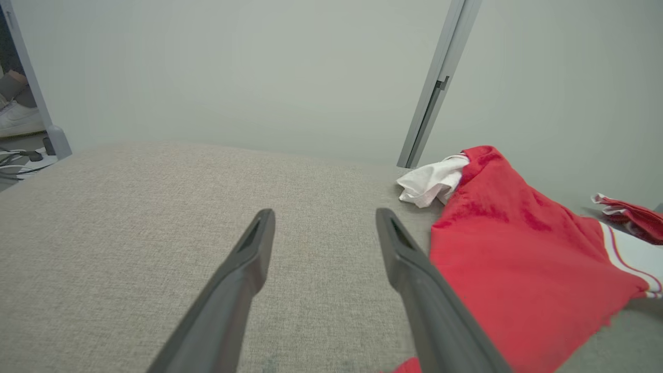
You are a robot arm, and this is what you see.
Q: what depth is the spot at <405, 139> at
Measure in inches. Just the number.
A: 28.4
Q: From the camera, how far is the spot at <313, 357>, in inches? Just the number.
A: 6.3
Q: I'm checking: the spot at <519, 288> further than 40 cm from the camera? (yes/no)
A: No
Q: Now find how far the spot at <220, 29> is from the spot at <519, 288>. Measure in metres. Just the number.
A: 0.680
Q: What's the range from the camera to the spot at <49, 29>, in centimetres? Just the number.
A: 53.5
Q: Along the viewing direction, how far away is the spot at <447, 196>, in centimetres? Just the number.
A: 31.5
